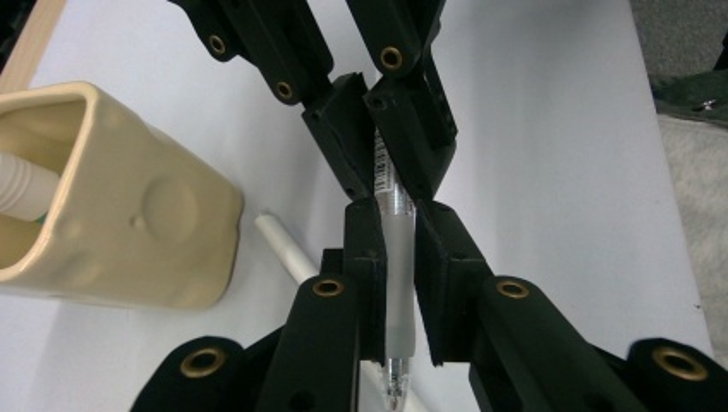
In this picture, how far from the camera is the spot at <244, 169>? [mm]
around 252 mm
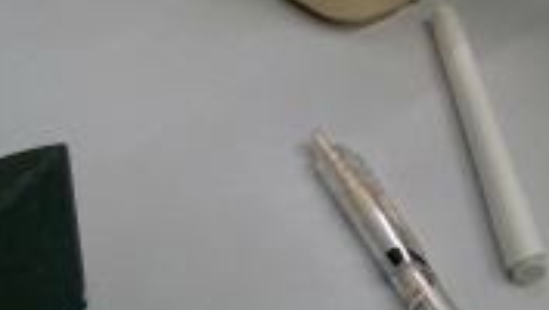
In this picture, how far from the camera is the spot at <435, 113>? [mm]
around 259 mm
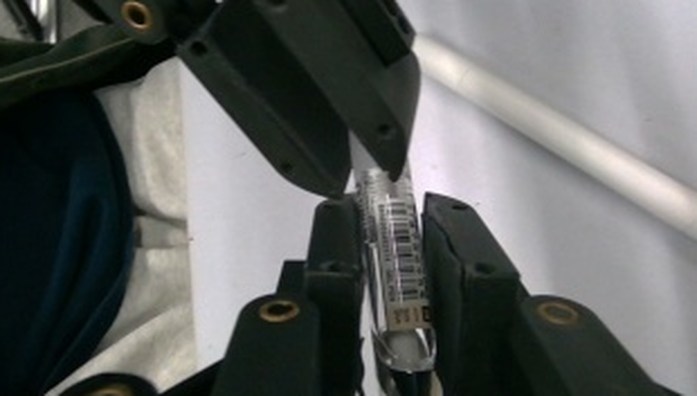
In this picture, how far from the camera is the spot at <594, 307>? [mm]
around 167 mm
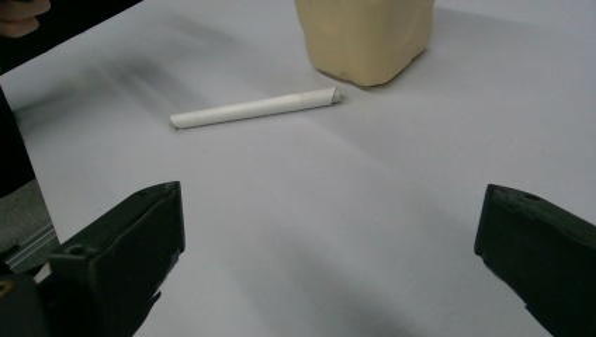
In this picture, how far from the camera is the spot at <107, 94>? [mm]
around 337 mm
